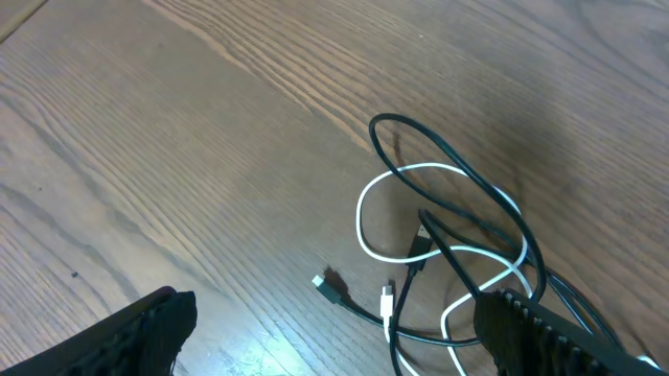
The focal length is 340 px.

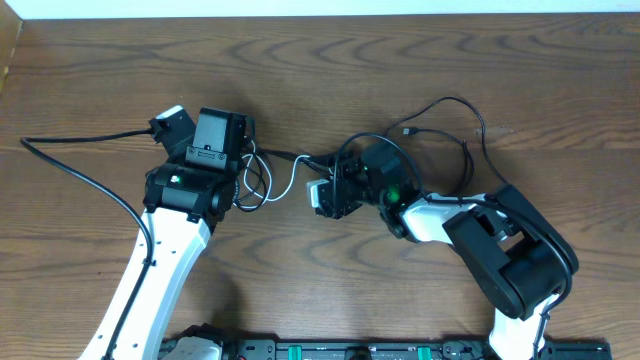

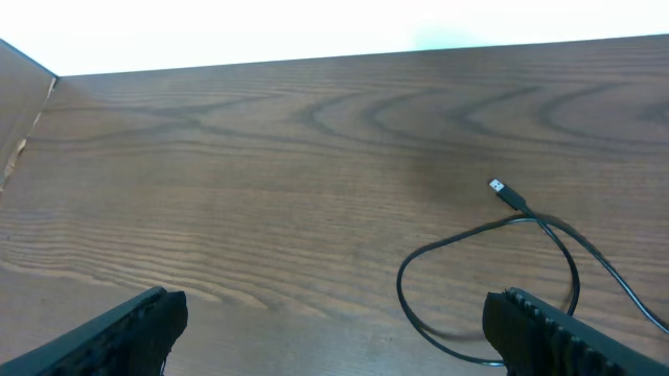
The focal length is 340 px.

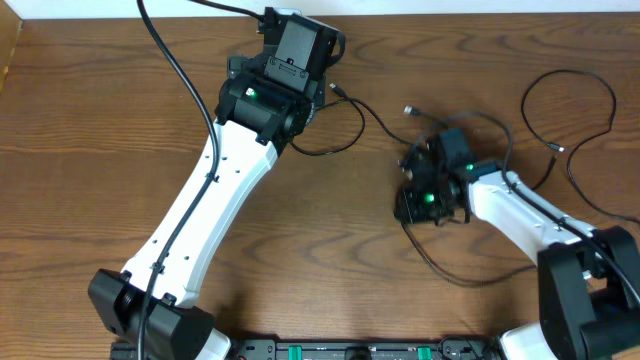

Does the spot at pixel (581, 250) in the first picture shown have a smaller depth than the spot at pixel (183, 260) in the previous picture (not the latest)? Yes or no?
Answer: yes
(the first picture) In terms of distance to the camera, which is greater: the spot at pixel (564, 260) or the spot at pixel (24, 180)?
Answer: the spot at pixel (24, 180)
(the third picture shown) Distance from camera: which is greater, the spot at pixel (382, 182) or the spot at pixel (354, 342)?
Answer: the spot at pixel (382, 182)
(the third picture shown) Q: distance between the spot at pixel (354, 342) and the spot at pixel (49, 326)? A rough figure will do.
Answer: about 41 centimetres
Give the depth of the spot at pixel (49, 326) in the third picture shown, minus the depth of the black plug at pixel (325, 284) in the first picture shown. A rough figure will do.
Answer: 17 centimetres
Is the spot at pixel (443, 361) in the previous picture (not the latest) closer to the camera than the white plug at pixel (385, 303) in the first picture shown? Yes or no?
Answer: no
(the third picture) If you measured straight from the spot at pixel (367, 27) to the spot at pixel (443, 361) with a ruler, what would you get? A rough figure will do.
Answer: about 39 centimetres
